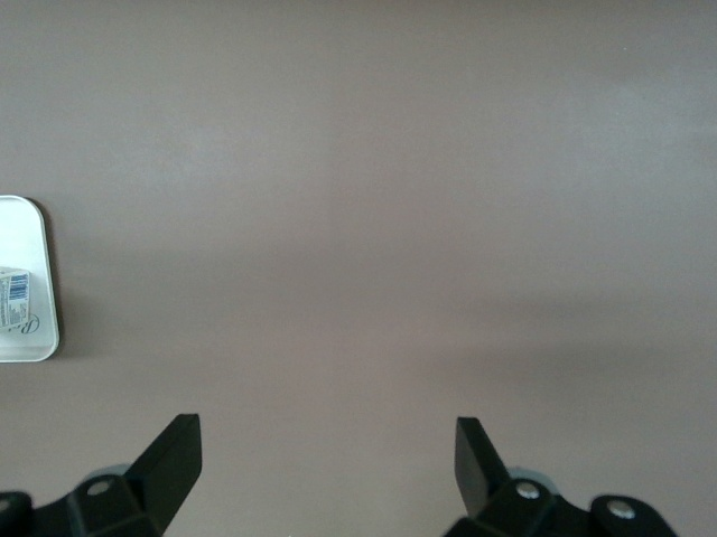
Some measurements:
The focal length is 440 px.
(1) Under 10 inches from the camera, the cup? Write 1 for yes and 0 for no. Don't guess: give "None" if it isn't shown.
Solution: None
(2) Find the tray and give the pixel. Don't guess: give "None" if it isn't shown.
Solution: column 22, row 281
